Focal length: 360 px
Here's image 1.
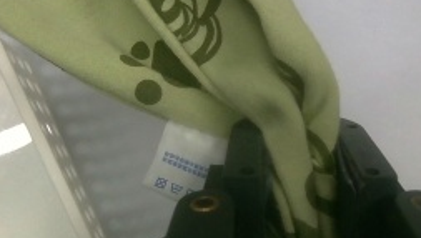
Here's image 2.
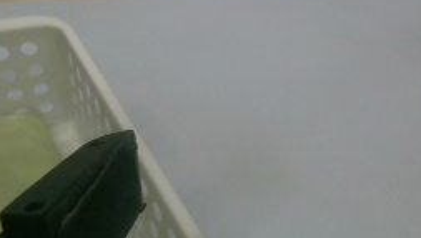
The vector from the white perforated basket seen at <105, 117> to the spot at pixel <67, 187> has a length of 124 millimetres.
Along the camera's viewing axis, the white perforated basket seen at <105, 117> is 191 millimetres out.
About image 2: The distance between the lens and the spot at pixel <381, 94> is 345 millimetres.
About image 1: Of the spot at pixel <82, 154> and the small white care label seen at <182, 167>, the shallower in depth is the small white care label seen at <182, 167>.
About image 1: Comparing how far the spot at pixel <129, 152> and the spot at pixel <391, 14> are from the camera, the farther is the spot at pixel <391, 14>.
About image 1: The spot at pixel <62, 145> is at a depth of 239 millimetres.
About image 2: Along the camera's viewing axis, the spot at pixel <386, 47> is 410 millimetres out.
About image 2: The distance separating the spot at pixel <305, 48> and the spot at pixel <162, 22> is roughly 150 millimetres.
